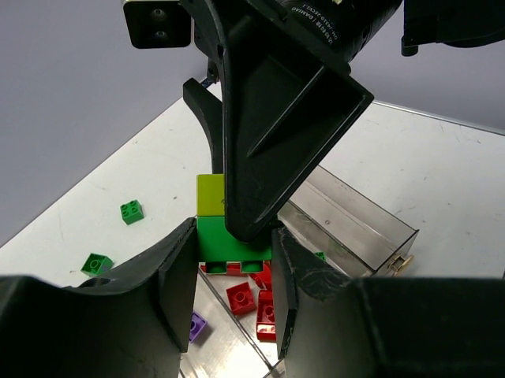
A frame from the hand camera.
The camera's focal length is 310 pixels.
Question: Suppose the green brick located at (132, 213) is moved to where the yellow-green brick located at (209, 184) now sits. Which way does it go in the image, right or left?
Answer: Right.

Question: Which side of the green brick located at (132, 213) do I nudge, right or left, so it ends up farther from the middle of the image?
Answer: Right.

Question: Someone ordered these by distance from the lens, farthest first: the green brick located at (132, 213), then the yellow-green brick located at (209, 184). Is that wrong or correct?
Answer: Correct.

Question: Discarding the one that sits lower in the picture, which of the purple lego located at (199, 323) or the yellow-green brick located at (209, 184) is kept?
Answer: The yellow-green brick.

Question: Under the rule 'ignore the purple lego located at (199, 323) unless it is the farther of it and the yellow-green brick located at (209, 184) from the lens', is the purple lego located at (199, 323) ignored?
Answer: No.

